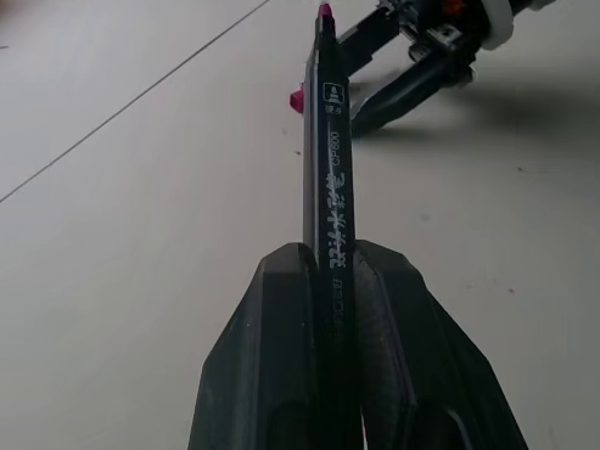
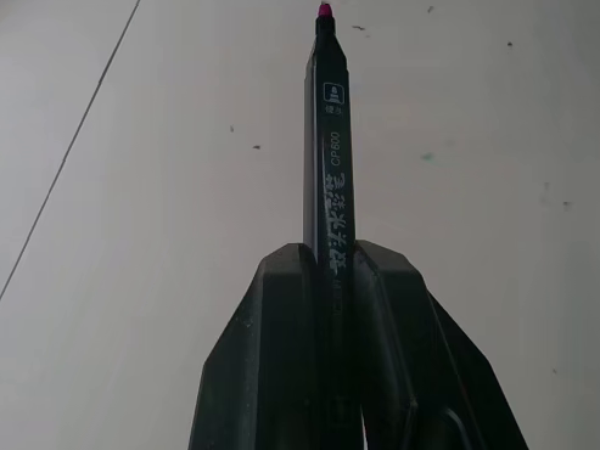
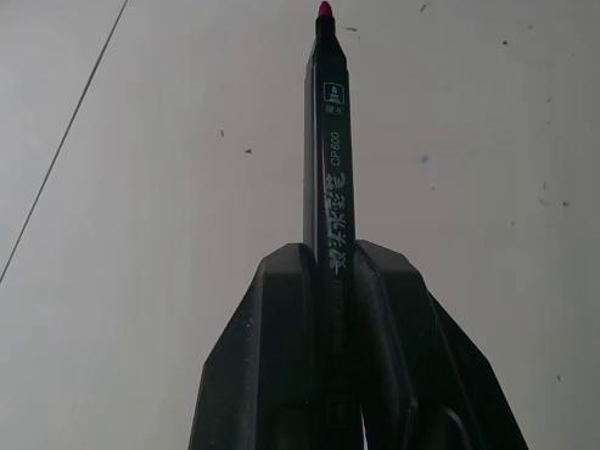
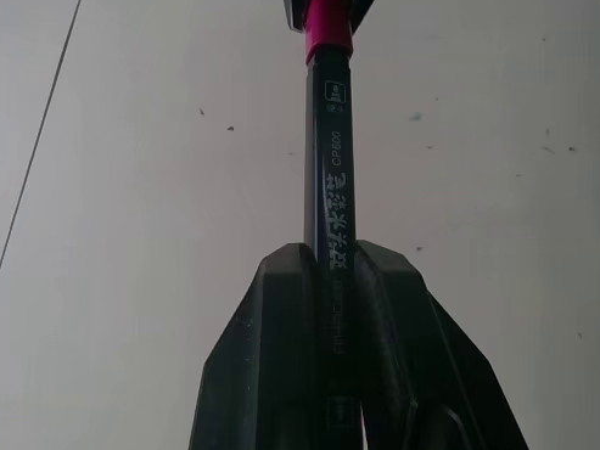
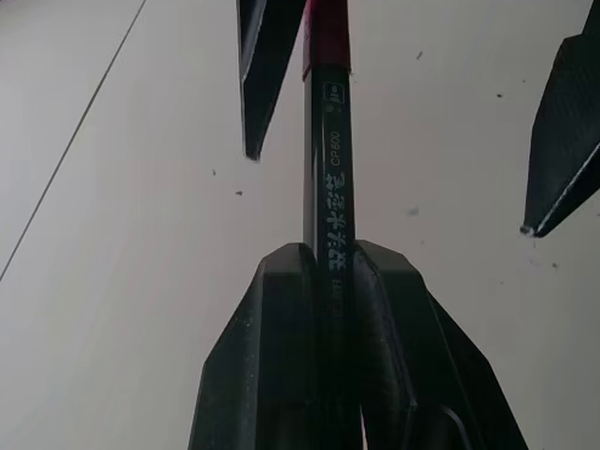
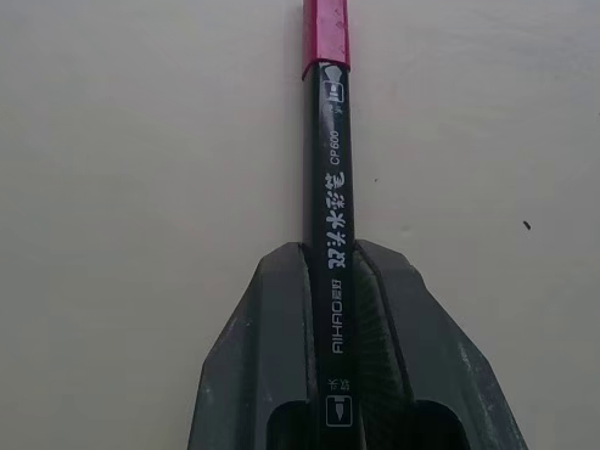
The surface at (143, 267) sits one hundred millimetres from the camera.
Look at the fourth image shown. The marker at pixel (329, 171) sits ninety-seven millimetres from the camera.
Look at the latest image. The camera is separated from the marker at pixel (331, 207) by one hundred one millimetres.
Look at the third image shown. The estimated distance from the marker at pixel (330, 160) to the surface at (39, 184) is two hundred fifteen millimetres.
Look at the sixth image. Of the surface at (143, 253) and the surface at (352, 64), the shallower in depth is the surface at (143, 253).
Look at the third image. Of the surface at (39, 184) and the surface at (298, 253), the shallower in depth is the surface at (298, 253).
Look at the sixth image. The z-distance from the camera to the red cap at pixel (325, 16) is one hundred eighteen millimetres.
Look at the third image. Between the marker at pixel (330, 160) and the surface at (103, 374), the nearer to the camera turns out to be the marker at pixel (330, 160).
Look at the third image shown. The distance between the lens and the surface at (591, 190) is one hundred sixty-nine millimetres.
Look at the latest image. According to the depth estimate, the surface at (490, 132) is one hundred twenty-four millimetres from the camera.
